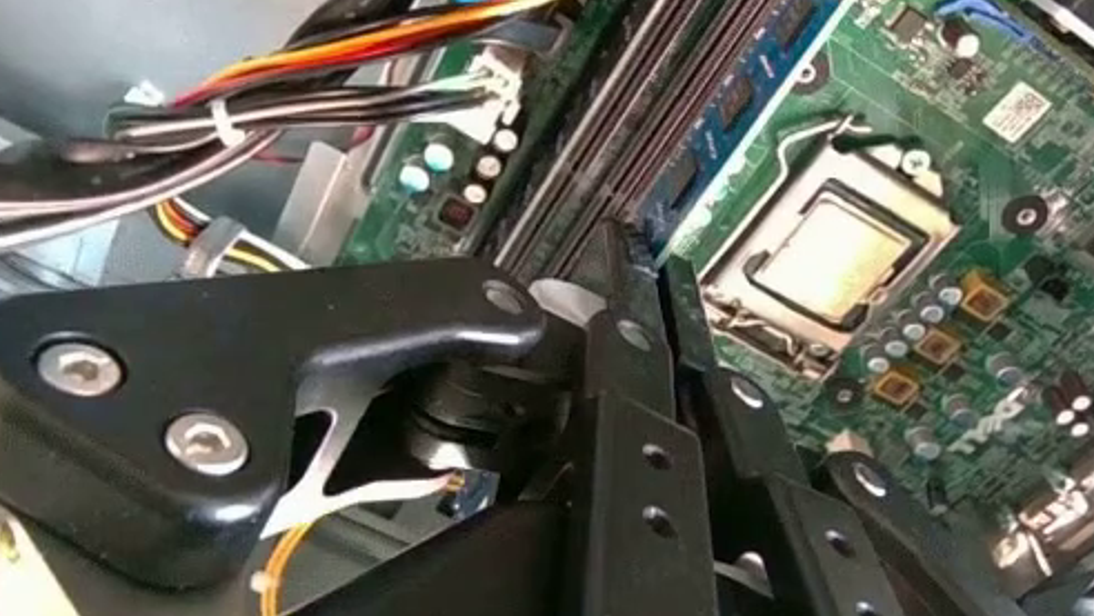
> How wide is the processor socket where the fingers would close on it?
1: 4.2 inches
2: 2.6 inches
2
